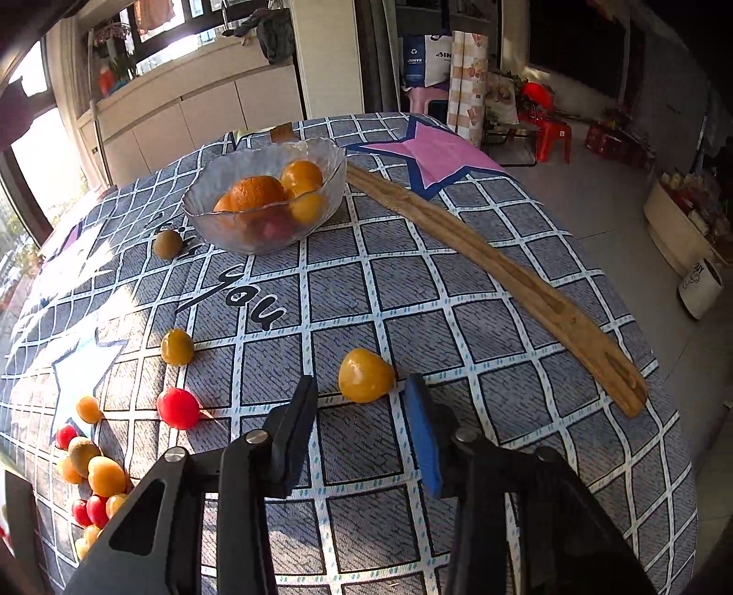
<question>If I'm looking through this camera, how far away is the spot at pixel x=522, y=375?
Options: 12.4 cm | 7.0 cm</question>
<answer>12.4 cm</answer>
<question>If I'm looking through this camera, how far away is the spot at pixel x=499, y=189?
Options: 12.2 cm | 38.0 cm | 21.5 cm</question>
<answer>21.5 cm</answer>
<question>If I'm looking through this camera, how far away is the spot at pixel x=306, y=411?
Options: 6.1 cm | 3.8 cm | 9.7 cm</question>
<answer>9.7 cm</answer>
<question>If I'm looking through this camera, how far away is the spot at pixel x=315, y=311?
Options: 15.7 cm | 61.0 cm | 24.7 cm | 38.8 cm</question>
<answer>15.7 cm</answer>
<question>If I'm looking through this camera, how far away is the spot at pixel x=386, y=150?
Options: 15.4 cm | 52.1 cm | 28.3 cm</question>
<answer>28.3 cm</answer>
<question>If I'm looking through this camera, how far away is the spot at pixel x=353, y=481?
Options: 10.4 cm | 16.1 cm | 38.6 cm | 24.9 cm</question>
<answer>10.4 cm</answer>
